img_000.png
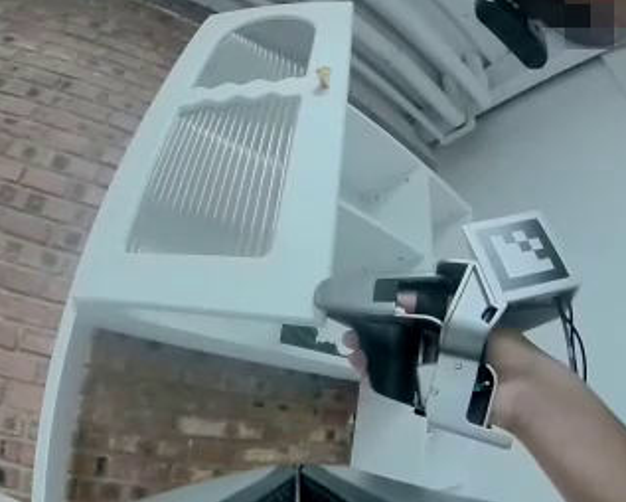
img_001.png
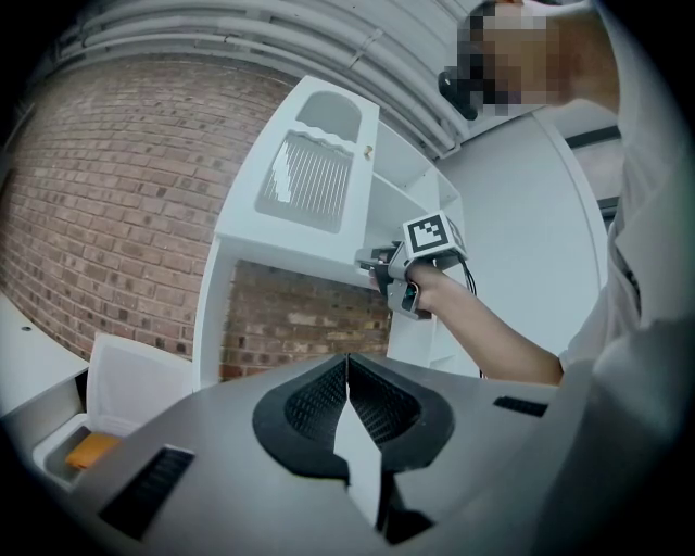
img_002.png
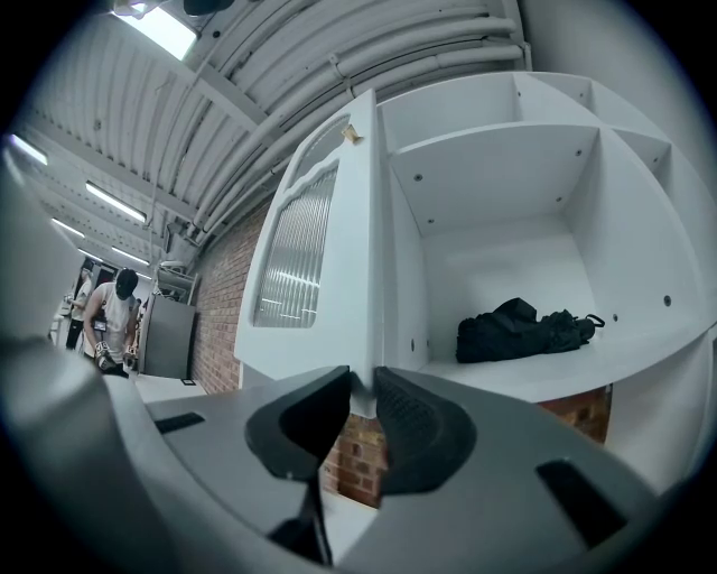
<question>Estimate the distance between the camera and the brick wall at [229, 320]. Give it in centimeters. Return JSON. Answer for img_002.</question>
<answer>{"value_cm": 100.8}</answer>
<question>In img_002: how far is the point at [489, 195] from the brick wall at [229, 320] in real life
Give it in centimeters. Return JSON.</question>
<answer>{"value_cm": 146.5}</answer>
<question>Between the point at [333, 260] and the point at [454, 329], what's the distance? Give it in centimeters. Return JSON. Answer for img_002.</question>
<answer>{"value_cm": 29.8}</answer>
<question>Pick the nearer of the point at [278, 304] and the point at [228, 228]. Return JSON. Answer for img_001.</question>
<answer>{"value": "point at [228, 228]"}</answer>
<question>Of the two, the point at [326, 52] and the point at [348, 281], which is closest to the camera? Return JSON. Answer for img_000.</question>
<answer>{"value": "point at [348, 281]"}</answer>
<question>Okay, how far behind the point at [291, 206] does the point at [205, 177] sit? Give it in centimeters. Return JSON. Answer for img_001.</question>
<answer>{"value_cm": 13.0}</answer>
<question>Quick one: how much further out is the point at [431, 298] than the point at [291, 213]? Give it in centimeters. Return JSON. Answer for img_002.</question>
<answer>{"value_cm": 8.2}</answer>
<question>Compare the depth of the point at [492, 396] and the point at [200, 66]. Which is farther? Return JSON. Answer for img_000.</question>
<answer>{"value": "point at [200, 66]"}</answer>
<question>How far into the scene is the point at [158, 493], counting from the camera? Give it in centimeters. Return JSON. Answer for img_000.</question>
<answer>{"value_cm": 46.6}</answer>
